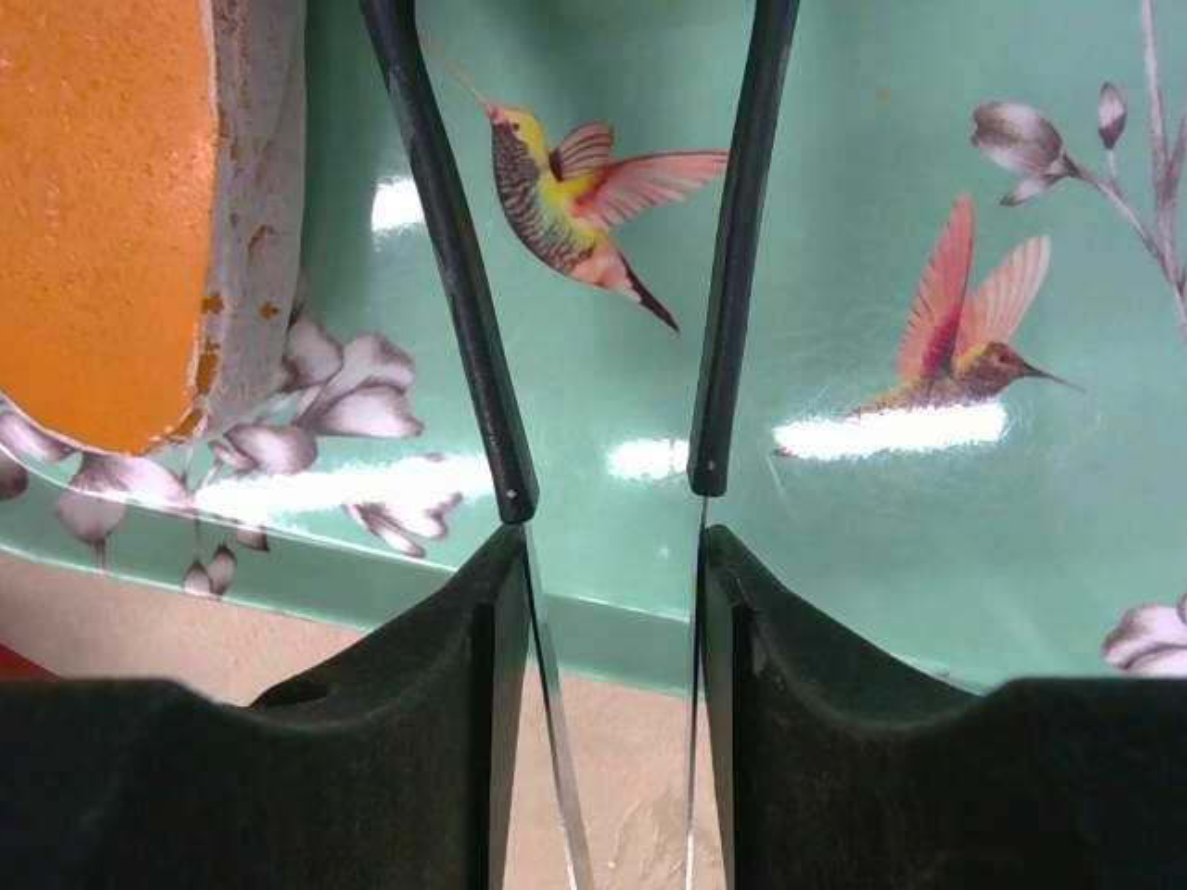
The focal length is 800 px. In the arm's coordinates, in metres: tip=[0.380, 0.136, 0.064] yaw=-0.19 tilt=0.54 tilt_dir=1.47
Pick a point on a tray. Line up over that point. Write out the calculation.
Tray: at (1135, 527)
Going straight down, the gripper lands at: (626, 456)
Gap right in the picture ~ 0.126 m
Gap up in the picture ~ -0.018 m
Picture right, in the arm's axes = (cos(yaw), sin(yaw)) = (cos(-0.19), sin(-0.19)) = (0.982, -0.189)
Picture up, in the arm's axes = (-sin(yaw), cos(yaw)) = (0.189, 0.982)
Move = gap right * picture right + gap up * picture up = 0.126 * (0.982, -0.189) + (-0.018) * (0.189, 0.982) = (0.120, -0.041) m
Goal = tip + move = (0.380, 0.136) + (0.120, -0.041) = (0.500, 0.095) m
Distance to move = sqrt(0.120**2 + (-0.041)**2) = 0.127 m
Lined up before the move (within 0.02 m)? 0.127 >= 0.02, so no
